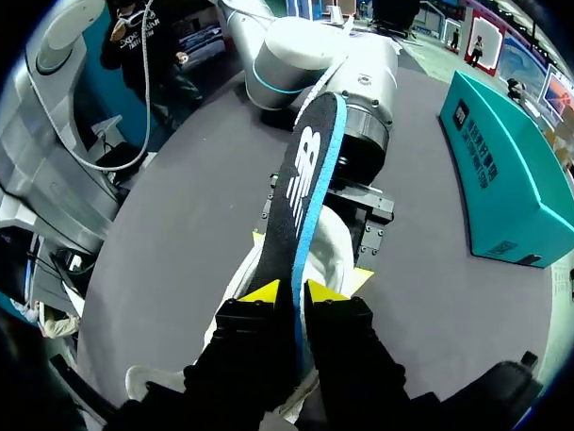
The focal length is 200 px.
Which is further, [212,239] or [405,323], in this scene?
[212,239]

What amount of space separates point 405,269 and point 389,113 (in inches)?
7.27

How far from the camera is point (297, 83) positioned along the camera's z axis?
0.809ft

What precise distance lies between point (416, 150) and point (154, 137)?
2.410 m

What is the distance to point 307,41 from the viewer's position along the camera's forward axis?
0.182m

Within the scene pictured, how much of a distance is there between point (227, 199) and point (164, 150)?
0.801 feet

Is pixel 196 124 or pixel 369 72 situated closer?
pixel 369 72

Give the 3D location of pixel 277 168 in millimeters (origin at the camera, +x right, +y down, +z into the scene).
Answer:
(-15, -73, 303)

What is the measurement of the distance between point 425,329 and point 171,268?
0.335 metres

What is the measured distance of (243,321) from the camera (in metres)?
0.074

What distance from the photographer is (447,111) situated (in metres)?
0.298

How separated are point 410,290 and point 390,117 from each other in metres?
0.204

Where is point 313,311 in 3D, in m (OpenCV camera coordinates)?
(0.012, 0.043, 0.082)

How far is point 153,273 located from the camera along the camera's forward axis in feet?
0.778

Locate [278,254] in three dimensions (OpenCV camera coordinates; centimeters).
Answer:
(-0.5, 2.4, 12.1)

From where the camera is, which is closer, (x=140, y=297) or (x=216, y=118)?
(x=140, y=297)

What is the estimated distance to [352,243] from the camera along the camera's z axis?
0.227 meters

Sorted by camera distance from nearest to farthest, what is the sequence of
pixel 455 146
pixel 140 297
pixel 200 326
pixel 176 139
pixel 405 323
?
1. pixel 405 323
2. pixel 200 326
3. pixel 140 297
4. pixel 455 146
5. pixel 176 139

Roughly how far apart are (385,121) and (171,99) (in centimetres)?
166.5

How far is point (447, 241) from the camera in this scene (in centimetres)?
20.9

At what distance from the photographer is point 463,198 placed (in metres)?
0.235

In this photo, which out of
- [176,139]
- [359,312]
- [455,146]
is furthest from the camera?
[176,139]

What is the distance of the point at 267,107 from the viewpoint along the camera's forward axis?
314 millimetres
